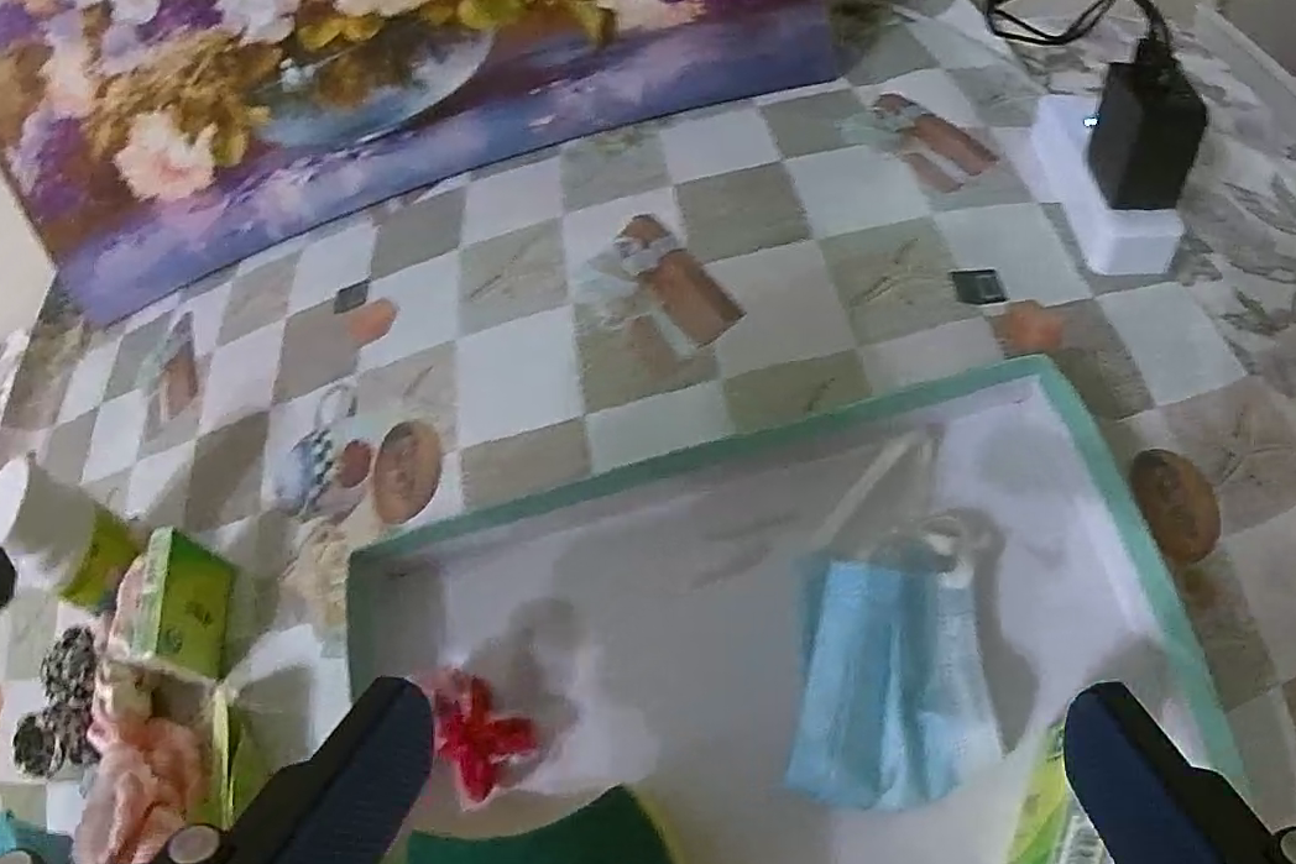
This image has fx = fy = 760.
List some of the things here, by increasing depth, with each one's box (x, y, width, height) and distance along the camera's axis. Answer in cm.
- blue face mask: [784, 518, 219, 293]; 23.3 cm
- green small box: [116, 527, 119, 154]; 27.1 cm
- black power adapter: [1086, 30, 121, 180]; 28.4 cm
- white power strip: [1031, 94, 155, 183]; 32.7 cm

